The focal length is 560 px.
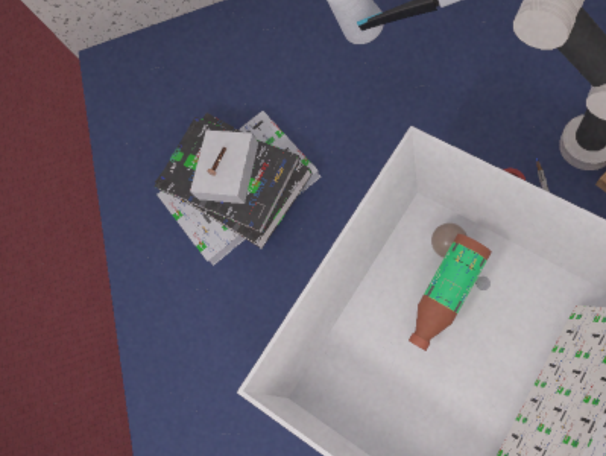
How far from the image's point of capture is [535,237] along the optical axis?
79.7 cm

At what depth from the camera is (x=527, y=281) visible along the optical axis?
84.2 centimetres

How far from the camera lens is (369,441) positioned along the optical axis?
2.698ft

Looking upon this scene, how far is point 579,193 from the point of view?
0.870 m

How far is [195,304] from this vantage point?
0.957 meters

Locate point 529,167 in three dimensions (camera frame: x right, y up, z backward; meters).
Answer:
(0.376, 0.100, -0.902)

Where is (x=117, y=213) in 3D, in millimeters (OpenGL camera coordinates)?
(-334, 26, -1049)

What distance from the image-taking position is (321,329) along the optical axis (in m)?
0.834

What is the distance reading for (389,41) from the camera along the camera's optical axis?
3.417 feet

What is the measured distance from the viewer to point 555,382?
2.411 ft

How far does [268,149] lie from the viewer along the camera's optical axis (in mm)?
943

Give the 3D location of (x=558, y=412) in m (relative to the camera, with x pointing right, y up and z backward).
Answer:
(0.326, -0.236, -0.695)
